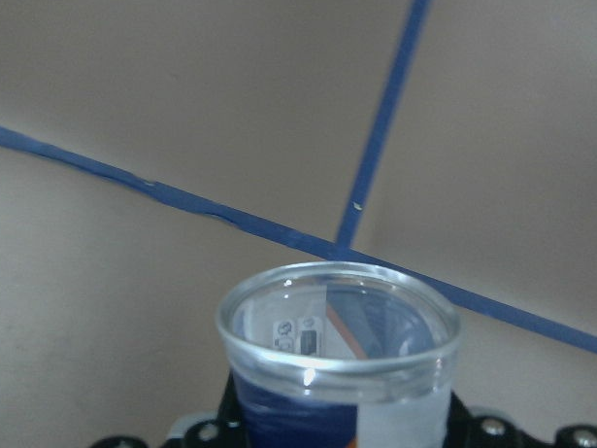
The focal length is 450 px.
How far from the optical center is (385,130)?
0.788ft

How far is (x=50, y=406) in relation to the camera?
240mm

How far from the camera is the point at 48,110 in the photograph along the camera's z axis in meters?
0.225

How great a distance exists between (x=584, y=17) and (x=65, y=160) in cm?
28.8

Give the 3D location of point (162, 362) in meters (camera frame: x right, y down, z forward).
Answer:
(-0.073, 0.075, 0.243)

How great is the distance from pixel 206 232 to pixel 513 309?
0.587 feet

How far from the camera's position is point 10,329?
23.4 cm

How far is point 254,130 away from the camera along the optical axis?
0.234 m

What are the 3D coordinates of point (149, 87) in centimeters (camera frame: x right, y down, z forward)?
(-7.6, -6.9, 22.8)

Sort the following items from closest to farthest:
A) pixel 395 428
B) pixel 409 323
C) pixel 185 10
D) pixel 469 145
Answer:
1. pixel 395 428
2. pixel 409 323
3. pixel 185 10
4. pixel 469 145

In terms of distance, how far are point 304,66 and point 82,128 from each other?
0.118 m

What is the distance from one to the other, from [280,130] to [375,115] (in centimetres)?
5.2

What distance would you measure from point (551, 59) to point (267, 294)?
202mm

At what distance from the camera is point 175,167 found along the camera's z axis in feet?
0.764

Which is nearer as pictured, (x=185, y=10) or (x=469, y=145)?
(x=185, y=10)

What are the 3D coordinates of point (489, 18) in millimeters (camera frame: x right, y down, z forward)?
(103, -110, 239)

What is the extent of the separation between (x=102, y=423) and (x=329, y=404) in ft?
0.589

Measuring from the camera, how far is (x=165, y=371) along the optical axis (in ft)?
0.800

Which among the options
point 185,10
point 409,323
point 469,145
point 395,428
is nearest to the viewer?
point 395,428

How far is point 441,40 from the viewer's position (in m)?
0.238

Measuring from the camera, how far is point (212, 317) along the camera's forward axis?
0.243 m

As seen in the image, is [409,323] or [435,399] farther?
[409,323]

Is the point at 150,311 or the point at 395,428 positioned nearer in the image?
the point at 395,428
